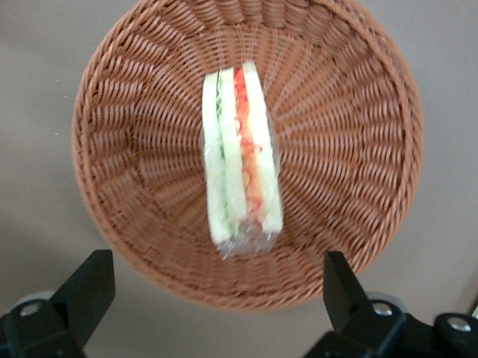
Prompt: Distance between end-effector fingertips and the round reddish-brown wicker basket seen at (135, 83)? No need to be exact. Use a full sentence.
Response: The round reddish-brown wicker basket lies roughly 22 centimeters from the fingertips.

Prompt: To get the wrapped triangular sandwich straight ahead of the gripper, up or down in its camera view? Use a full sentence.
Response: To aim directly at the wrapped triangular sandwich, the end effector must shift, in its own camera frame, up.

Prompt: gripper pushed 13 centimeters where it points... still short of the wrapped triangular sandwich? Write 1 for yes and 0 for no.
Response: 0

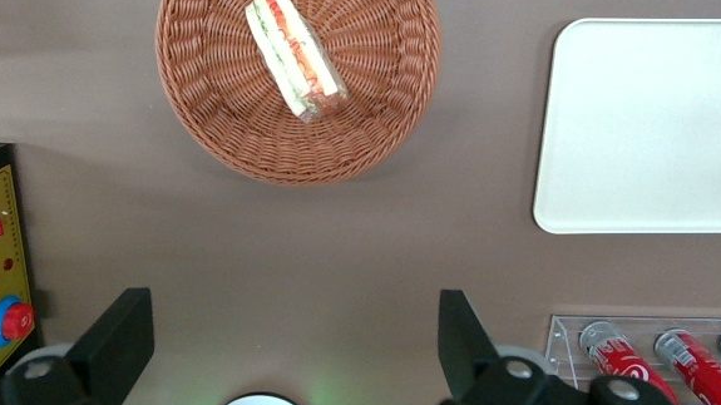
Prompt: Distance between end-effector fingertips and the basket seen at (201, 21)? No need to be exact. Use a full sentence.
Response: The basket lies roughly 44 centimeters from the fingertips.

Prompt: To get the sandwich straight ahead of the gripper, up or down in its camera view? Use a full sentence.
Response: To aim directly at the sandwich, the end effector must shift, in its own camera frame, up.

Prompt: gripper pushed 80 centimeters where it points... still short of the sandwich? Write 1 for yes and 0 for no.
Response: 0

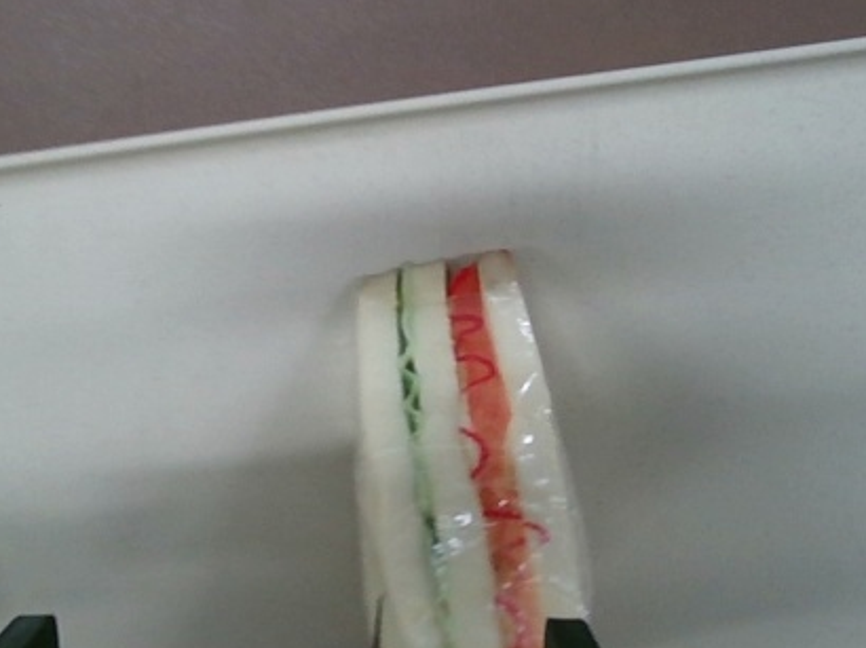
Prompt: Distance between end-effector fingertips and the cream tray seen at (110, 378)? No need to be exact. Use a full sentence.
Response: The cream tray seen at (110, 378) lies roughly 13 centimeters from the fingertips.

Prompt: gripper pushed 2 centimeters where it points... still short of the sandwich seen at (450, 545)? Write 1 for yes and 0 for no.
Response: 1

